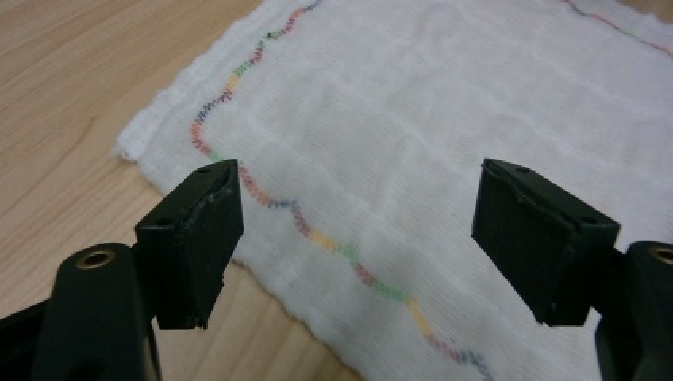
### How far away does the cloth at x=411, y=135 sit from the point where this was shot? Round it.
17 cm.

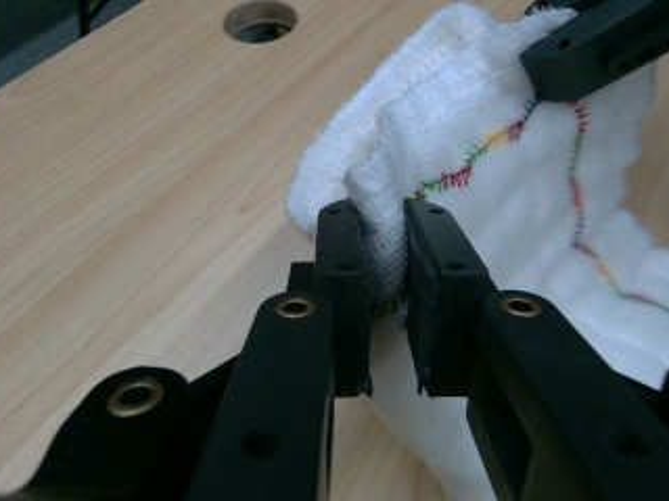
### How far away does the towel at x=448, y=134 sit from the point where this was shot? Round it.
12 cm.

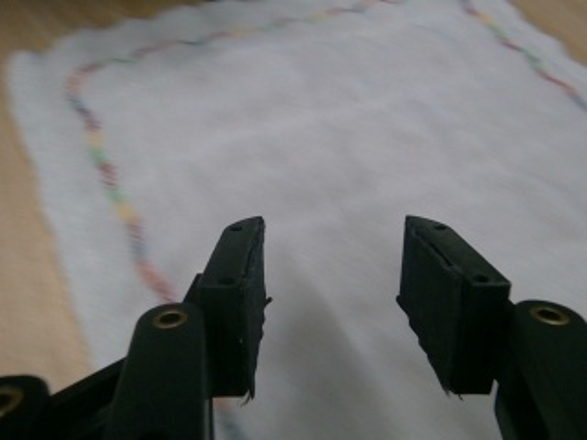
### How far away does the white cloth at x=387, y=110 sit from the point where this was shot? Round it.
19 cm.

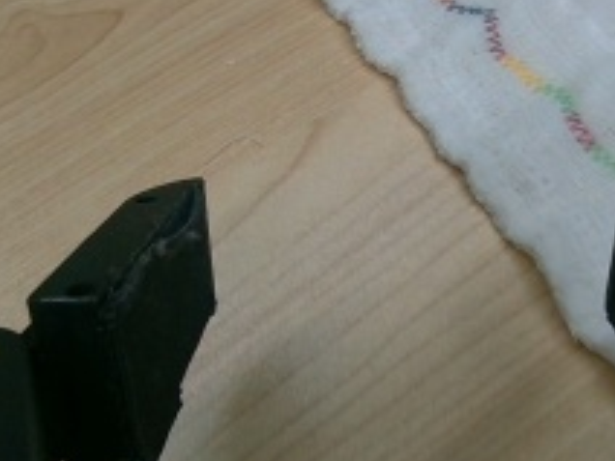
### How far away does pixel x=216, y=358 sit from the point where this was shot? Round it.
12 cm.

